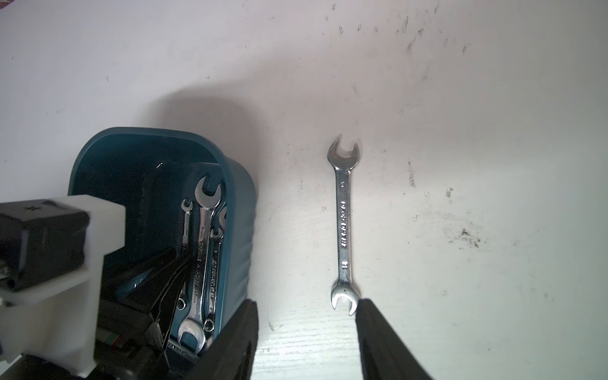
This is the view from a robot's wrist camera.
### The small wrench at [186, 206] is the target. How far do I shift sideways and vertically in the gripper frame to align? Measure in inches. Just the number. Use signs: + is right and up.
(-5.1, -1.3)

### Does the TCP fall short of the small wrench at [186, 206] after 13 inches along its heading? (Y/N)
N

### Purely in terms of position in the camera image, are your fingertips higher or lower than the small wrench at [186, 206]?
lower

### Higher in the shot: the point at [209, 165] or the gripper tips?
the point at [209, 165]

